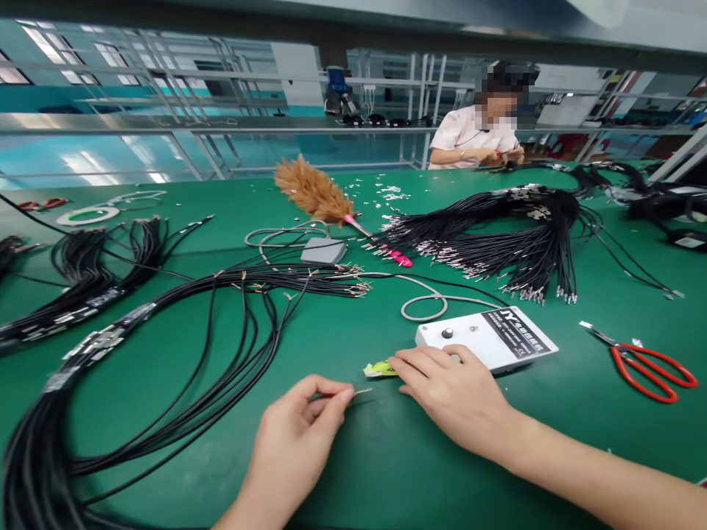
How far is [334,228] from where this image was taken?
62.2 cm

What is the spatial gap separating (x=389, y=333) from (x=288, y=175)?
2.332 feet

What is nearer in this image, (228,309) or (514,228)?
(228,309)

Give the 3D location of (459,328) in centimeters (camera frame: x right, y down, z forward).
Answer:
(14.2, 11.3, 28.9)

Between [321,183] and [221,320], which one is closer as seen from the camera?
[221,320]

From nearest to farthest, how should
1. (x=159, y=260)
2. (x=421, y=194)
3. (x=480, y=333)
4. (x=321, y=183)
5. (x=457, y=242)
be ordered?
(x=480, y=333) → (x=457, y=242) → (x=159, y=260) → (x=321, y=183) → (x=421, y=194)

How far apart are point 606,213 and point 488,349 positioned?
0.80 m

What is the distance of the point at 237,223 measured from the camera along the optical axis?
26.69 inches

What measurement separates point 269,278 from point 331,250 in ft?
0.45

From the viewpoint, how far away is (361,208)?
71.9cm

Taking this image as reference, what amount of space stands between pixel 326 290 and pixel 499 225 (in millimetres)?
527

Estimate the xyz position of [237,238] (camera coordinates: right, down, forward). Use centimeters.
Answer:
(-26.9, -8.5, 61.4)

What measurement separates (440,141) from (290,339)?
4.060ft

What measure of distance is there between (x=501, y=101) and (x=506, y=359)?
1567mm

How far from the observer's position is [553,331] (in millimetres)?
326

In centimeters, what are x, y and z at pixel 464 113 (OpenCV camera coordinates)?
(50.4, -91.8, 98.1)

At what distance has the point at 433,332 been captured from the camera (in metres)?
0.29

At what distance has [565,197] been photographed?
0.51m

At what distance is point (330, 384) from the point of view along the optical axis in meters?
0.24

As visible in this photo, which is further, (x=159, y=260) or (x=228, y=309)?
(x=159, y=260)

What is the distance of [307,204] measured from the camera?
0.71 m

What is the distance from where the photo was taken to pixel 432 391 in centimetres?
20.1

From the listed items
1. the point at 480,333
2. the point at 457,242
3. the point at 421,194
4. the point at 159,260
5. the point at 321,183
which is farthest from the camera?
the point at 421,194
